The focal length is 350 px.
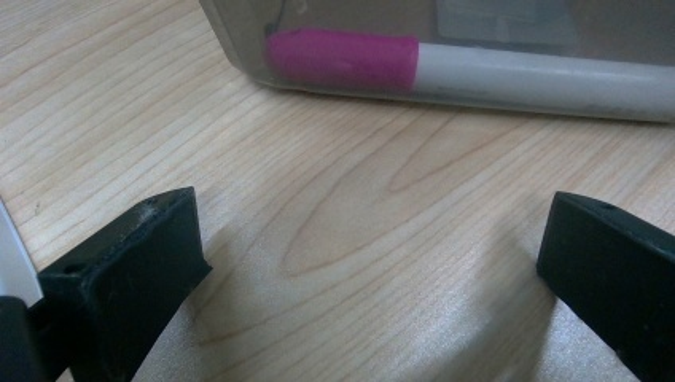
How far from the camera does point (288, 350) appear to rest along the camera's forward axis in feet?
0.295

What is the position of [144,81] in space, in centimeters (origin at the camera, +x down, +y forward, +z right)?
(-4.0, 12.5, -7.0)

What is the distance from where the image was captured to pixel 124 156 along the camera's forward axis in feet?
0.368

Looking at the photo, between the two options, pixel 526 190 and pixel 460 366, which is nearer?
pixel 460 366

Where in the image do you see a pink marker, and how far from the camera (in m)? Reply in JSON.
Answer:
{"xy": [343, 61], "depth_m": 0.105}

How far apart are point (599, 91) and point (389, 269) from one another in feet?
0.283

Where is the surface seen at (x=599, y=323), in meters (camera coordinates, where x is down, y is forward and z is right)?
(0.028, 0.072, 0.055)

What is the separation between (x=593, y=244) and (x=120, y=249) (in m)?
0.092

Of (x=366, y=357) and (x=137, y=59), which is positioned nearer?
(x=366, y=357)

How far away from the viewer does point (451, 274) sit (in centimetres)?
9.8

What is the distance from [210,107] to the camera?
0.394ft

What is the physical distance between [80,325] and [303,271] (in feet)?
0.176

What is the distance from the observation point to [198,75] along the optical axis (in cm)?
12.6

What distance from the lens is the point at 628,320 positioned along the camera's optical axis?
2.55 inches

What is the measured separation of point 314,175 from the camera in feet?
0.361

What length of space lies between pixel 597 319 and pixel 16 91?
0.187 m

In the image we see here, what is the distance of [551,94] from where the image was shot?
0.108 meters
